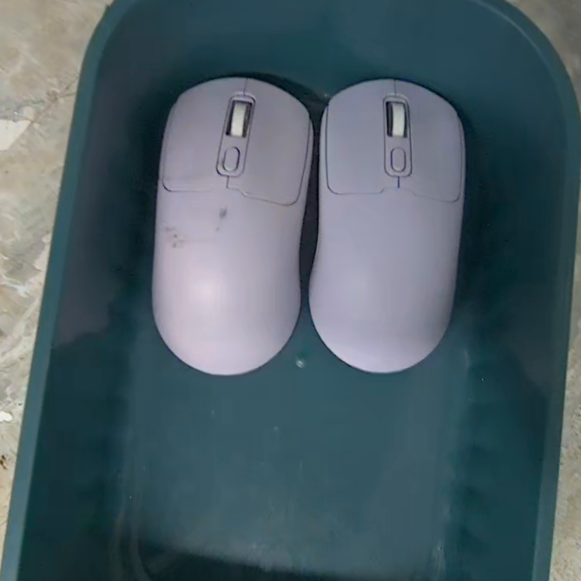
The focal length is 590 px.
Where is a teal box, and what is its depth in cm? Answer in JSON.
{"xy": [559, 353], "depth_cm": 19.1}
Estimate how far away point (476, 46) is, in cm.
21.3
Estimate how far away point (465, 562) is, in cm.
23.0
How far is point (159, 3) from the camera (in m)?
0.202
